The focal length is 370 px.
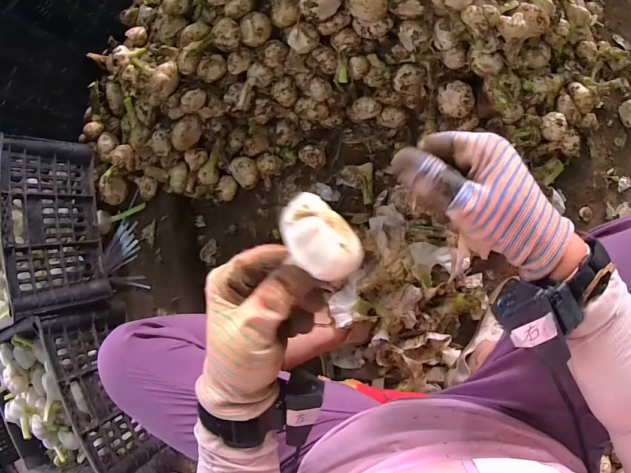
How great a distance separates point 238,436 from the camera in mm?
247

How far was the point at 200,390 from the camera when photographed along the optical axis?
0.809 ft

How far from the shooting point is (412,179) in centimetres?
21.8

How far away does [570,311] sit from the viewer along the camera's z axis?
0.188m

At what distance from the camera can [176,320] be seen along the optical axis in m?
0.414

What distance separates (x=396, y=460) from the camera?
254mm

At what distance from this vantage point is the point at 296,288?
22.2 cm

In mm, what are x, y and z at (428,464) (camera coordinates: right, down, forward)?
(76, 177, 236)

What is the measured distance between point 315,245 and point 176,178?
50.3 centimetres

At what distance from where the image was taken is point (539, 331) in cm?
19.1

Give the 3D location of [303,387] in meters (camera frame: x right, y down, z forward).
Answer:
(-0.014, 0.114, 0.267)

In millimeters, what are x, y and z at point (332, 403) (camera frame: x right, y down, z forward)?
(11, 198, 412)

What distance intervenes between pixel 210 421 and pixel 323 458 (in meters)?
0.128

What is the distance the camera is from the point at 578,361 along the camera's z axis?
0.684 feet

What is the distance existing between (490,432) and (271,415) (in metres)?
0.182
